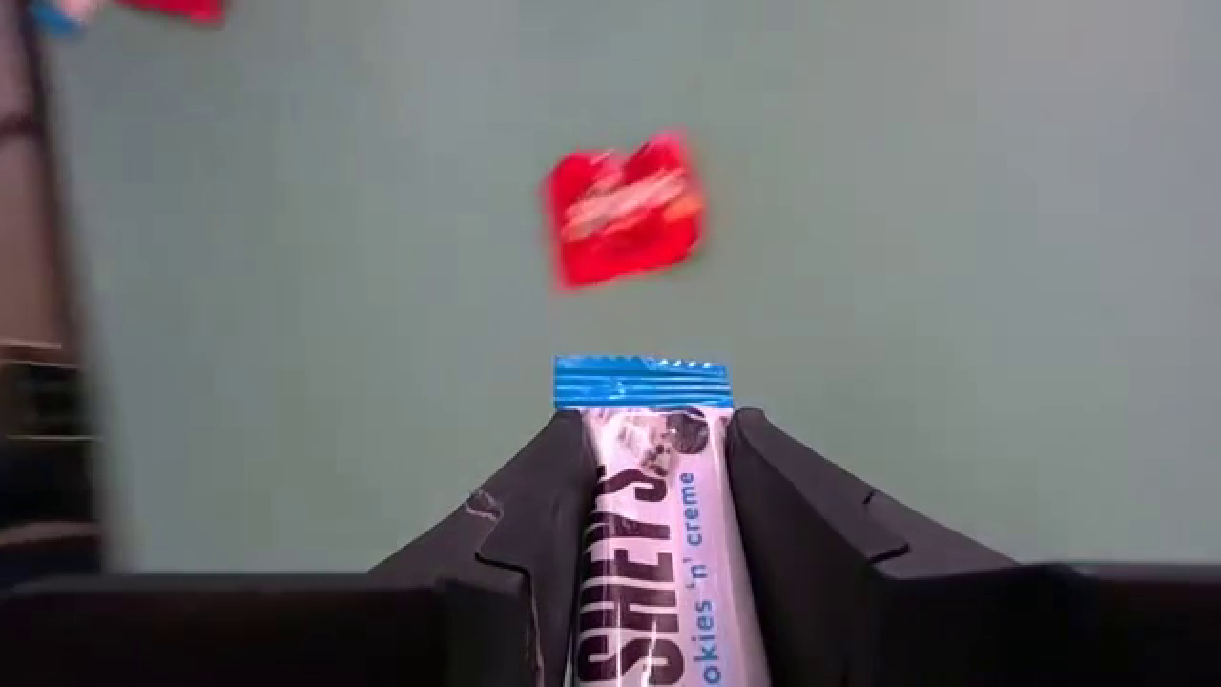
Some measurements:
gripper aperture needed for the red packet at pixel (624, 201)?
[A] 12.2 cm [B] 8.3 cm [C] 5.7 cm
B

How far from the camera would you say the red packet at pixel (624, 201) is?
[A] 33.6 cm [B] 52.2 cm [C] 13.9 cm [D] 21.6 cm
A

